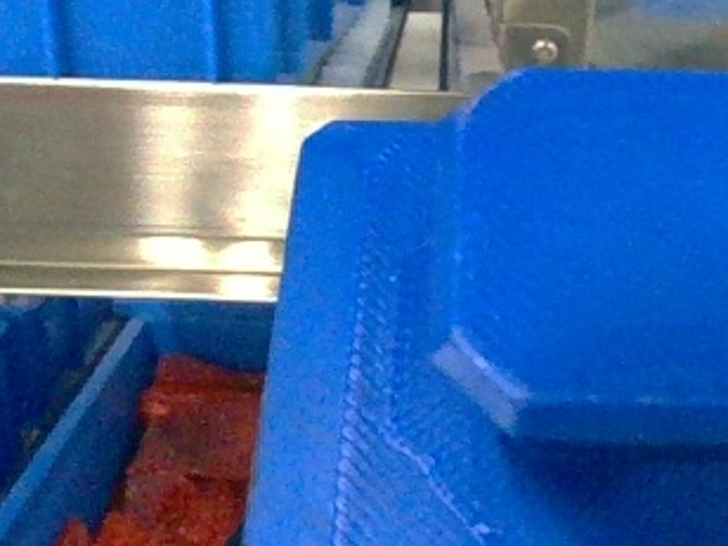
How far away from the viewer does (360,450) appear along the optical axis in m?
0.061

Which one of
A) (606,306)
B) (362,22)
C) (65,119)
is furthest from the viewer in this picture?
(362,22)

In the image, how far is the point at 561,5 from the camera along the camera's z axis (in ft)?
1.650

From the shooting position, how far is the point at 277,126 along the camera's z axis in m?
0.405

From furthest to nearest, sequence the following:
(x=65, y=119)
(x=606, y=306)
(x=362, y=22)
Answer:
(x=362, y=22) → (x=65, y=119) → (x=606, y=306)

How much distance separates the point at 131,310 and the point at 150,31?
28.58 inches

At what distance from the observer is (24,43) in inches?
16.49

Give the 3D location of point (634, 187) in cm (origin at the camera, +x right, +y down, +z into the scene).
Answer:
(1.8, -0.6, 6.0)

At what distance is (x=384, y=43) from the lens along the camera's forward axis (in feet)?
2.343

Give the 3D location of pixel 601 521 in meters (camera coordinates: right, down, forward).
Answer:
(0.015, 0.015, 0.058)

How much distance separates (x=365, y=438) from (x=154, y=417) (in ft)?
3.347

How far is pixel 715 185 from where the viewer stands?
61 millimetres

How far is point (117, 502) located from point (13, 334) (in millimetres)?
248

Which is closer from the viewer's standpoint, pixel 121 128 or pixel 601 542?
pixel 601 542

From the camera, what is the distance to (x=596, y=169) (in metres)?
0.061

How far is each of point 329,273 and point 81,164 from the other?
1.224 feet

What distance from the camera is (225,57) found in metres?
0.414

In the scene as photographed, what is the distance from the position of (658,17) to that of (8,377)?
80.1 centimetres

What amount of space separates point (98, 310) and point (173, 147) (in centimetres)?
93.1

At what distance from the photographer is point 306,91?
39.8 cm

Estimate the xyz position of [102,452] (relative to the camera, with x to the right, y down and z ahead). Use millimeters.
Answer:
(-250, 174, 959)

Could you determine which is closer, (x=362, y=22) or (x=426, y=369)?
(x=426, y=369)
